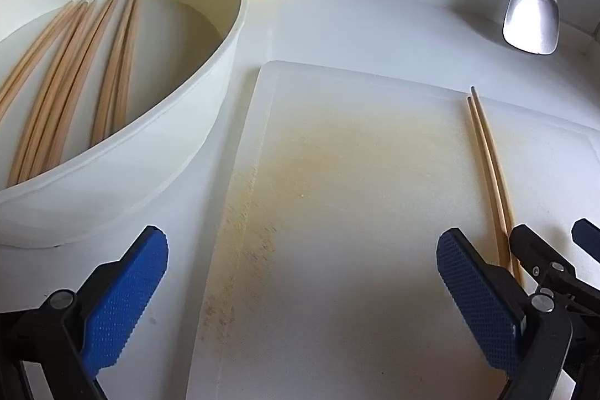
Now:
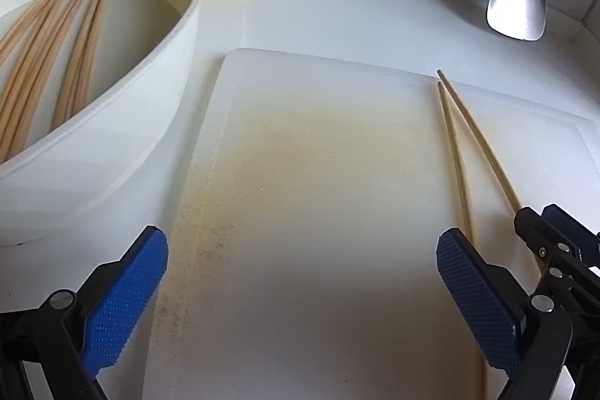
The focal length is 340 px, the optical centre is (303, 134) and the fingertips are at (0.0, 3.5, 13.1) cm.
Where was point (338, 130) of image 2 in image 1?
[370, 141]
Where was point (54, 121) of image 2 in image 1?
[96, 125]
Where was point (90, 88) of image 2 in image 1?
[130, 95]
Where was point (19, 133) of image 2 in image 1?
[58, 137]
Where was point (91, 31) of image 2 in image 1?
[126, 39]
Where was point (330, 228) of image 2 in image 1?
[364, 231]
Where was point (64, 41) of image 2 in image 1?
[98, 48]
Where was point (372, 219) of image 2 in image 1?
[403, 223]
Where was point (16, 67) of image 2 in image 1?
[50, 71]
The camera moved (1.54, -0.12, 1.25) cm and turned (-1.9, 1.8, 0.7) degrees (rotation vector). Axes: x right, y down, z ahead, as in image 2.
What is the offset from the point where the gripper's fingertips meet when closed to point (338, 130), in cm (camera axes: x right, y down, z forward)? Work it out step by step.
Match in image 1: (370, 141)
Lens distortion: small
Corrected for the turn = (370, 141) rotated by (1.9, -1.8, -0.7) degrees = (359, 129)
Disparity in x = 359 - 338 = 21 px
Pixels from centre = 359 - 303 = 56 px
Depth = (focal length * move right - pixels from centre * move ahead) / disparity = (340 * 1.54 - 56 * 1.25) / 21 = (523.6 - 70) / 21 = 453.6 / 21 = 21.6 cm
Right of the camera = (x - centre x) * depth / focal length = (338 - 303) * 21.6 / 340 = 2.2 cm
Down from the camera = (y - centre y) * depth / focal length = (130 - 134) * 21.6 / 340 = -0.3 cm
From the fingertips = (right, down, depth) - fingertips = (2.2, -0.3, 21.6) - (0.0, 3.5, 13.1) = (2.2, -3.8, 8.5) cm
Would the fingertips close on that exact spot? no
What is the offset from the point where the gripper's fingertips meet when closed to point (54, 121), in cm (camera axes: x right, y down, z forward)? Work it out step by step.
Match in image 1: (96, 125)
Lens distortion: too large to triangulate
Estimated depth: about 16.2 cm
Right of the camera: about -14.7 cm
Down from the camera: about -0.8 cm
From the fingertips = (right, down, depth) - fingertips = (-14.7, -0.8, 16.2) - (0.0, 3.5, 13.1) = (-14.7, -4.3, 3.1) cm
Would the fingertips close on that exact spot? no
